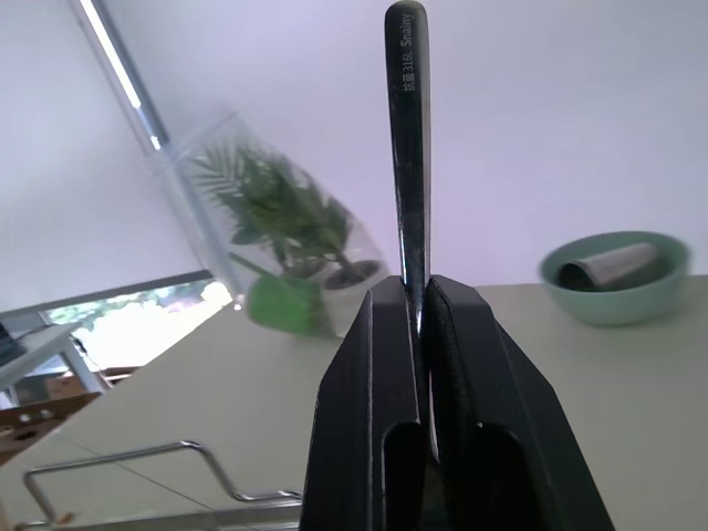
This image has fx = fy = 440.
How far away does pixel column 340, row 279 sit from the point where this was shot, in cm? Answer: 59.7 cm.
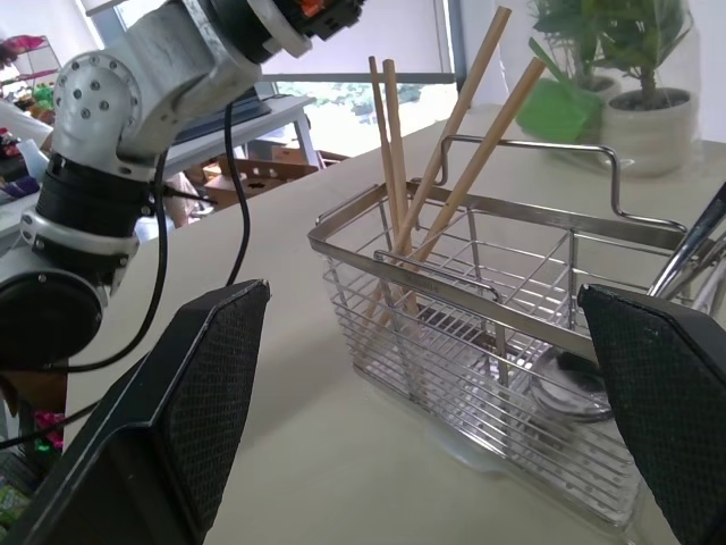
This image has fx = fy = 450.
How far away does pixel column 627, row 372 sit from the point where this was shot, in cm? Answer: 8.4 cm.
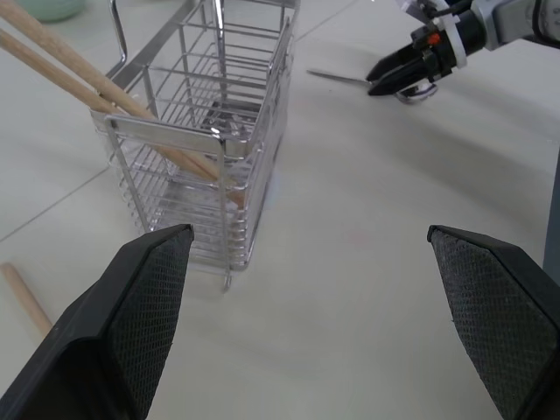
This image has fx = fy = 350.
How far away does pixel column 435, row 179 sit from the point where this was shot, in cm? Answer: 36.3 cm.
